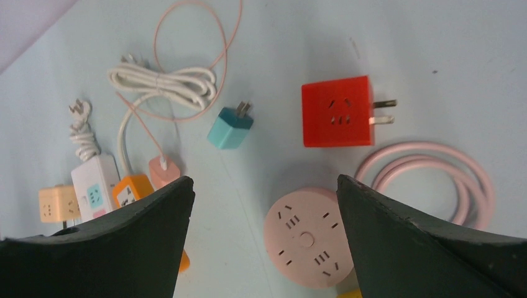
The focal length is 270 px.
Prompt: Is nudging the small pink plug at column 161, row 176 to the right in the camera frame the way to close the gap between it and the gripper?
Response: yes

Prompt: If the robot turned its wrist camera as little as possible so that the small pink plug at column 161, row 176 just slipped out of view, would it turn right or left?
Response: right

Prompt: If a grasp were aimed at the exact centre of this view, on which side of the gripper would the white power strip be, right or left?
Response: left

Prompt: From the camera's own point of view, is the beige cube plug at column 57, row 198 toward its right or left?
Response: left

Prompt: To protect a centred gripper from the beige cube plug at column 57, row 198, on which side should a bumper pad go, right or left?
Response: left

